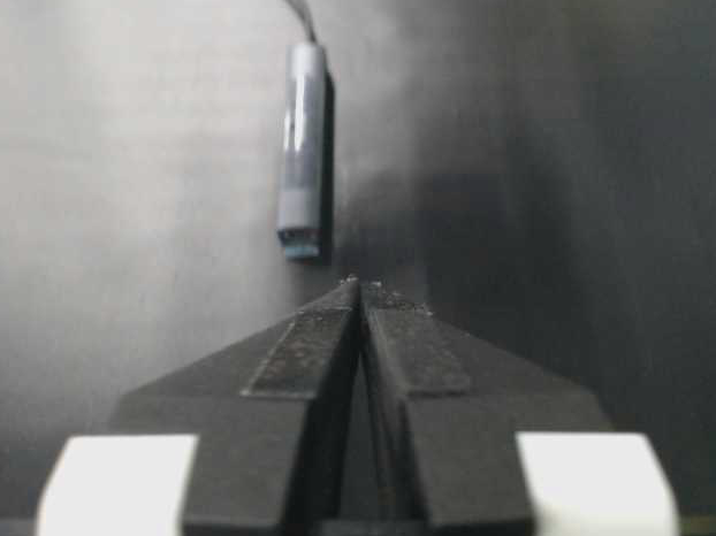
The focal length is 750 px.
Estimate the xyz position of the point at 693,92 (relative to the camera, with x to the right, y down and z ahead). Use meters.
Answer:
(0.193, -0.101, 0.433)

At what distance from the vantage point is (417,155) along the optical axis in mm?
413

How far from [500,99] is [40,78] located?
0.897ft

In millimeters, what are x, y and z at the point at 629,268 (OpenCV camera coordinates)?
(135, 0, 373)

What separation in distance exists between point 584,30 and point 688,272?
17.4 cm

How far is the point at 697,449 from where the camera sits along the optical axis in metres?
0.326

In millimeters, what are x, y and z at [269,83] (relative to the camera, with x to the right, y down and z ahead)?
(-52, -109, 443)

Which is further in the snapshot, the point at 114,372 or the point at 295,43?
the point at 295,43

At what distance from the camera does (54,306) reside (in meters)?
0.371

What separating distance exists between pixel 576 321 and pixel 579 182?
84 millimetres

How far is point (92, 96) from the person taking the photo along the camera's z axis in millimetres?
442

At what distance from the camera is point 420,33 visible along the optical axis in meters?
0.461

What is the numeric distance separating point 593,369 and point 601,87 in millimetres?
179

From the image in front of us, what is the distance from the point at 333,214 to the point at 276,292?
54 millimetres

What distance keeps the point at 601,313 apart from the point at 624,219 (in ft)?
0.192

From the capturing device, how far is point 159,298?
14.64 inches

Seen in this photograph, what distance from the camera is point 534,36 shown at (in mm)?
458

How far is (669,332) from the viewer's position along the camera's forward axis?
1.163ft

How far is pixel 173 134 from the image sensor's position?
42.6 centimetres
